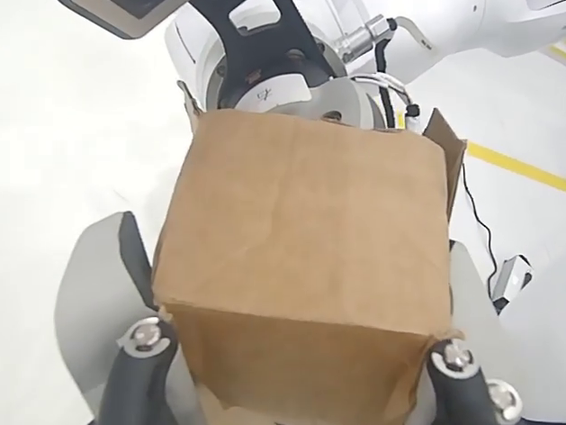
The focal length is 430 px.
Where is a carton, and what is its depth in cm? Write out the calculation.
Pixel: (303, 251)
Edge pixels: (155, 262), (450, 304)
Apparent span = √((450 − 155)² + (304 − 262)²) = 298 px
Real span ≈ 7.0 cm
Depth = focal length × real span / apparent span = 430 × 7.0 / 298 = 10.1 cm
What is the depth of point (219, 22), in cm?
17.3
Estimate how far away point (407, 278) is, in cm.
10.5
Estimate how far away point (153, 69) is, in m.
0.55
